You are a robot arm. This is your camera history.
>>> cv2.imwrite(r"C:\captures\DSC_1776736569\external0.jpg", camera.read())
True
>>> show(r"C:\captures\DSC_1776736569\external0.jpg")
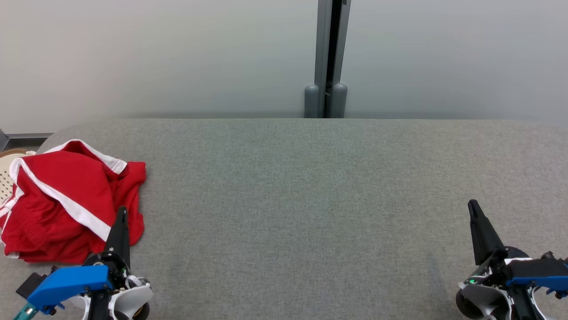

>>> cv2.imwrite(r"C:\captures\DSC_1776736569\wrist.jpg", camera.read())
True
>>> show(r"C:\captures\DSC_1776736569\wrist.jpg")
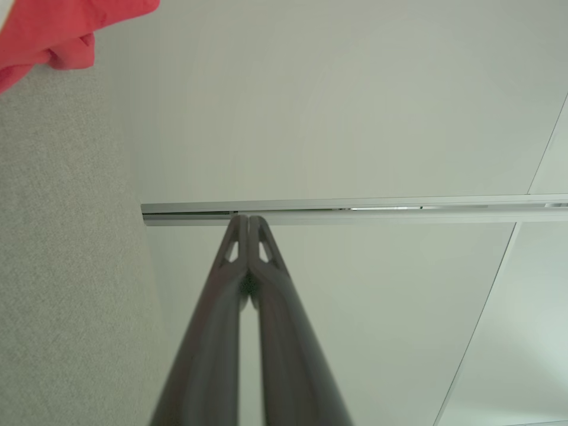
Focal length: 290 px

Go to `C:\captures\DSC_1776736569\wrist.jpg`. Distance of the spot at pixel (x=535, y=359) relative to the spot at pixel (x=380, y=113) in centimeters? 98.9 cm
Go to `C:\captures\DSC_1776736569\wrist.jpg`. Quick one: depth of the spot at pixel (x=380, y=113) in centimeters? 67.4 cm
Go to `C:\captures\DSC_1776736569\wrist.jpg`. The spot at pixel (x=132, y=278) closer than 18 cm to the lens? no
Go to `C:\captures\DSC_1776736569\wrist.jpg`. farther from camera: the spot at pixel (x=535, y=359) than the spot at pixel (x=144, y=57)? yes
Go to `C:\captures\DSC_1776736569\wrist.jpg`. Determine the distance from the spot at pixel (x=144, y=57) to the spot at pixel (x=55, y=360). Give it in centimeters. 58.1 cm
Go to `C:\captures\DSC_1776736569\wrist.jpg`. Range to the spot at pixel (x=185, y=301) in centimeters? 85.5 cm
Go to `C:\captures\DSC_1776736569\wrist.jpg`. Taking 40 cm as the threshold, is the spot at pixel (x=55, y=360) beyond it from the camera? no
